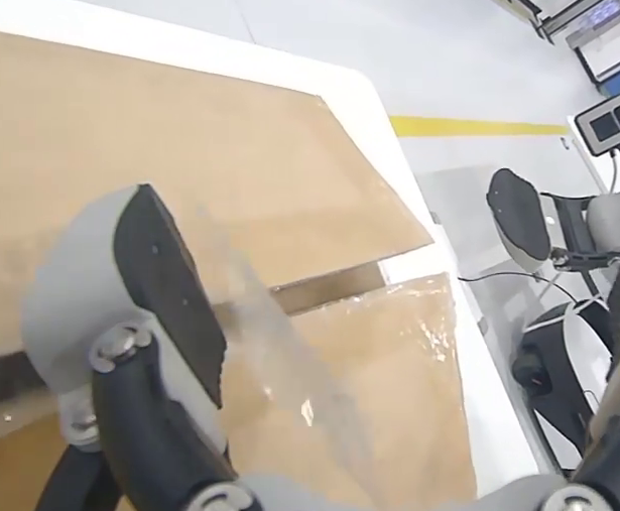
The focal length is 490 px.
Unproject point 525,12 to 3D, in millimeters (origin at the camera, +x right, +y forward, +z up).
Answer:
(2368, 4793, 2706)

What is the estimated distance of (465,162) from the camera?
90.87 inches

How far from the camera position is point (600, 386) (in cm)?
159.5

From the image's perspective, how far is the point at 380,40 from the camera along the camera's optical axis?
7.265 feet

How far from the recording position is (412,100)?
2205 mm

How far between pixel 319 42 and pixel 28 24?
64.32 inches

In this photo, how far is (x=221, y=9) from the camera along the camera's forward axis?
150.9 centimetres

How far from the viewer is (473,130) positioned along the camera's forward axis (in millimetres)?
2549

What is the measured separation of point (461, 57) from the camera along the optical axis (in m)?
2.858

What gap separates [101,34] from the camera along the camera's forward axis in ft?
1.301

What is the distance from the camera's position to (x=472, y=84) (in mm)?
2828

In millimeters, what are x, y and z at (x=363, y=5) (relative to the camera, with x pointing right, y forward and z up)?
(246, 2215, 1212)

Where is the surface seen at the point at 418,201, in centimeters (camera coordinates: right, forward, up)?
(14.6, 63.6, 7.3)
